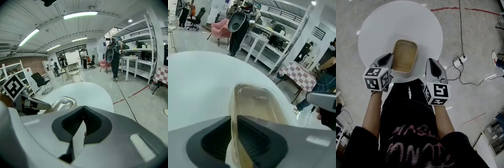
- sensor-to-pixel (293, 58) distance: 7.3 ft
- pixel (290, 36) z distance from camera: 5.5 ft
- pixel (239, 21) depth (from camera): 4.0 ft
